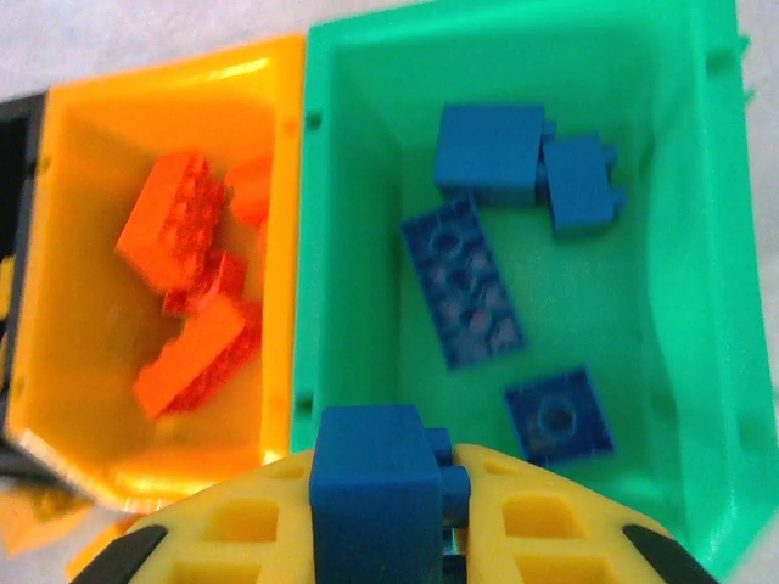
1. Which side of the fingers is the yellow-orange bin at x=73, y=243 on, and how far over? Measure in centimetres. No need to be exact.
13 cm to the left
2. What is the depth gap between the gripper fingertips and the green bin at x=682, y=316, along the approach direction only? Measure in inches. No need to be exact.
2 in
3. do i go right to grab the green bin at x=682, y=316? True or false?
true
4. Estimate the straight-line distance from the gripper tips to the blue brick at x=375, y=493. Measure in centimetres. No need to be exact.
2 cm
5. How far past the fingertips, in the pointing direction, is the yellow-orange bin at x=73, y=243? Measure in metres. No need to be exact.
0.12 m
